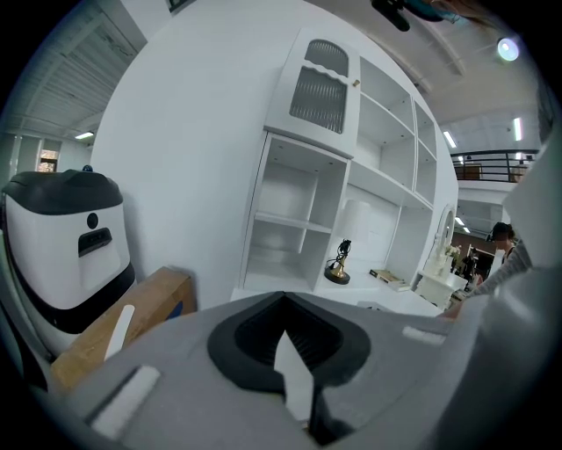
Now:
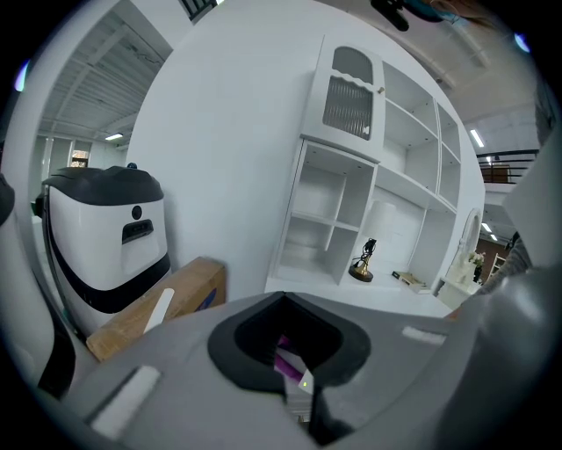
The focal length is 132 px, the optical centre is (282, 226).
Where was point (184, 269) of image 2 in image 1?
[147, 281]
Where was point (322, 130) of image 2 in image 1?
[289, 122]
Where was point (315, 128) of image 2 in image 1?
[281, 120]
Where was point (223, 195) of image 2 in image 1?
[185, 197]
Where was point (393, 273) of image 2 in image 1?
[371, 272]
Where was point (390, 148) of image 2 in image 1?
[364, 146]
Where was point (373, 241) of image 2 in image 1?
[348, 241]
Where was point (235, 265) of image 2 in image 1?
[203, 274]
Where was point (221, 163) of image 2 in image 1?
[184, 161]
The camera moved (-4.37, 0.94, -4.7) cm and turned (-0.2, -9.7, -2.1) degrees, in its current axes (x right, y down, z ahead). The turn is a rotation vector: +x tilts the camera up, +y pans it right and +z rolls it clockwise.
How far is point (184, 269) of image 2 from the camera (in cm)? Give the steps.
In image 1: (147, 281)
Lens distortion: too large to triangulate
Depth ≈ 48.9 cm
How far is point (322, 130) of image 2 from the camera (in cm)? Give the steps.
In image 1: (289, 122)
Lens distortion: too large to triangulate
Depth ≈ 36.0 cm
